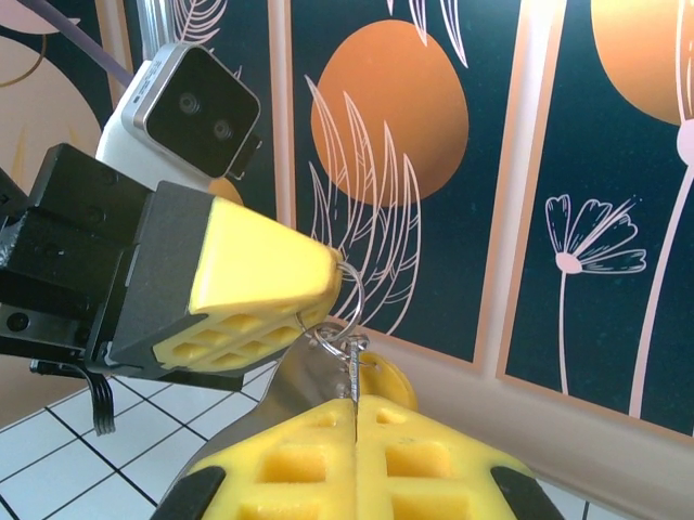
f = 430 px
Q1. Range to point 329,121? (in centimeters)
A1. approximately 59.9 cm

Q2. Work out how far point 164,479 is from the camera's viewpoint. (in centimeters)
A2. approximately 53.0 cm

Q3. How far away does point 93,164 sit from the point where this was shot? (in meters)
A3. approximately 0.142 m

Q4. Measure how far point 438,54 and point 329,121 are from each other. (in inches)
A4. approximately 6.9 in

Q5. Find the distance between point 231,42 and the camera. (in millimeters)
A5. approximately 658 mm

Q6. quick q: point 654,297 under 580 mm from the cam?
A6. yep

